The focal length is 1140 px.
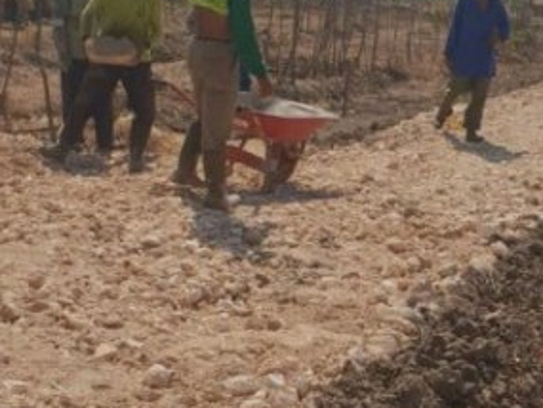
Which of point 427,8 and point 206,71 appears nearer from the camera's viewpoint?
point 206,71

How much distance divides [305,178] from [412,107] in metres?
8.33

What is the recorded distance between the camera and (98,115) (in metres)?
8.35

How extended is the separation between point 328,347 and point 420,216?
243cm

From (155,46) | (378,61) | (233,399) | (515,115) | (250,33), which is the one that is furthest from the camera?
(378,61)

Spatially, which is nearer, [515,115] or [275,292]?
[275,292]

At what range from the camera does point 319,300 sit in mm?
5086

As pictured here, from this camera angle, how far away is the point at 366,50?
25.7 metres

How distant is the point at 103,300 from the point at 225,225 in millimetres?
1487

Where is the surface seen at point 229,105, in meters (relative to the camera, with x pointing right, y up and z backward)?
(-0.24, 0.56, -6.52)

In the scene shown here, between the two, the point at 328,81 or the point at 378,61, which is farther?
the point at 378,61

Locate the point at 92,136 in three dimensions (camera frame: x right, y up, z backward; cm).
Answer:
(-153, 58, -986)

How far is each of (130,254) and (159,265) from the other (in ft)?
0.90

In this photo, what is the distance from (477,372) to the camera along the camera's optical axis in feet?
15.3

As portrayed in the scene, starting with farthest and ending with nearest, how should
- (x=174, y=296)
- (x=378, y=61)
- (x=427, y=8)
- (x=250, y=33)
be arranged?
(x=427, y=8)
(x=378, y=61)
(x=250, y=33)
(x=174, y=296)

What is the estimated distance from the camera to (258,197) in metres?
7.22

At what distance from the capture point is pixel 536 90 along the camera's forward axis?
1703 cm

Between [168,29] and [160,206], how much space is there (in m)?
19.8

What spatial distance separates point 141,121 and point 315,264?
2705mm

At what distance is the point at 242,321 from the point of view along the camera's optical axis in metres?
4.74

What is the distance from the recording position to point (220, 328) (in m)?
4.63

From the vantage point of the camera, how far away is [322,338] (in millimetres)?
4586

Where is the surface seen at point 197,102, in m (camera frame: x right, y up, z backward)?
(-0.43, 0.59, -6.62)
